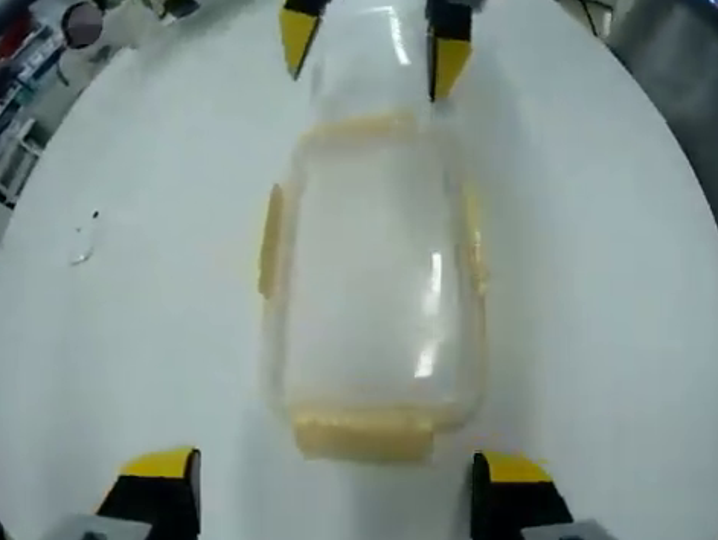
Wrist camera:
- camera range to the white table seen at <130, 324>: 7.6 inches
- the small pale scrap seen at <84, 243> depth estimate: 9.9 inches
- the point at <223, 426>-to-point at <188, 162> depth gap: 3.7 inches
- line length the small pale scrap seen at <84, 243> to the white table seen at <130, 324>: 6.1 inches
